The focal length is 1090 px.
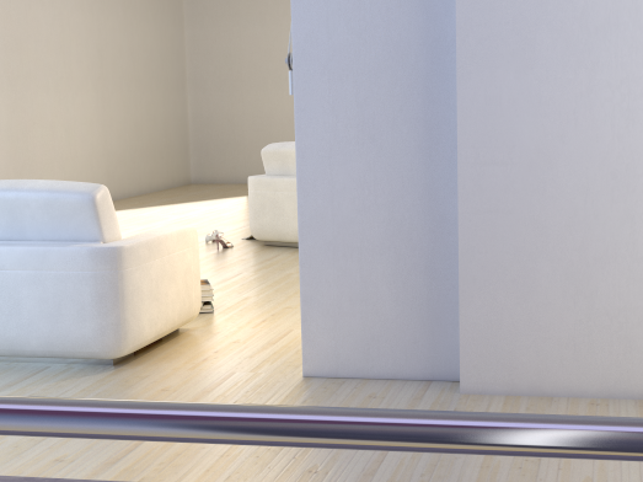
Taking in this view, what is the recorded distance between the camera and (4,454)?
3922mm

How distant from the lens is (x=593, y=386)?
14.1ft

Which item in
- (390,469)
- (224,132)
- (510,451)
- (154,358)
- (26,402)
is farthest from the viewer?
(224,132)

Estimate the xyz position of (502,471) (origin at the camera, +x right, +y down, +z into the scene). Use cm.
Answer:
(59, 75, 351)

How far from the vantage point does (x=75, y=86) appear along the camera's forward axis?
41.5ft

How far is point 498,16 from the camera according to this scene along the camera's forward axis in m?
4.20

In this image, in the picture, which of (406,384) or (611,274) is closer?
(611,274)

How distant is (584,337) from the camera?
14.0ft

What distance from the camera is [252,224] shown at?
9.07 m

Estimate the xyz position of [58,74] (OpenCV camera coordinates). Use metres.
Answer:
(-2.86, -1.82, 12.27)

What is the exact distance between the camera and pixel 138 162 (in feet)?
46.7

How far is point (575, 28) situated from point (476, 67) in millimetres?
411

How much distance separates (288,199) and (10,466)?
205 inches

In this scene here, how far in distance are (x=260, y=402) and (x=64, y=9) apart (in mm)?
8954

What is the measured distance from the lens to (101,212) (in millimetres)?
5086

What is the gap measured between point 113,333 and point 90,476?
1.45 m

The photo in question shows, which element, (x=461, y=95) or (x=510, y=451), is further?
(x=461, y=95)

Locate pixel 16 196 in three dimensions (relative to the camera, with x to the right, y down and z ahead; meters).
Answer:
(-1.38, -0.20, 5.13)

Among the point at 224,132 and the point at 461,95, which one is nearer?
the point at 461,95

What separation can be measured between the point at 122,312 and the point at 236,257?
3.47m

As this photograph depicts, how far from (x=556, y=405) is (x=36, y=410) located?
10.7 ft

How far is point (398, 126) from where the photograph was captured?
4557mm

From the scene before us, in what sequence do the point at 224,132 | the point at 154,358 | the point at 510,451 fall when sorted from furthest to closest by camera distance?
the point at 224,132 > the point at 154,358 > the point at 510,451
